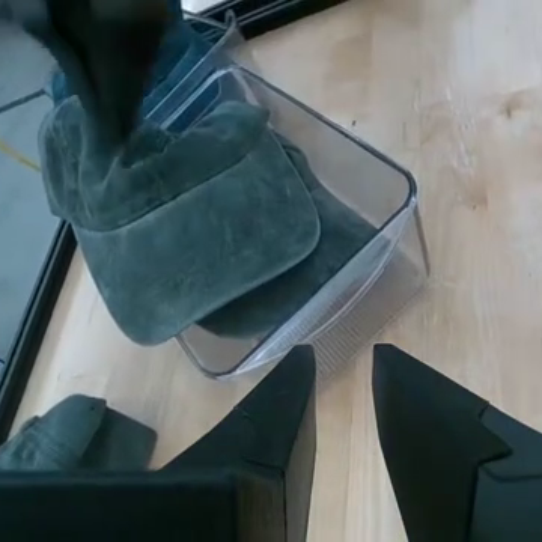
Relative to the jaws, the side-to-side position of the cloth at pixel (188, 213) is 6.8 cm to the left.
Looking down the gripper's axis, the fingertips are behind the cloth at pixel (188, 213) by 17.1 cm.
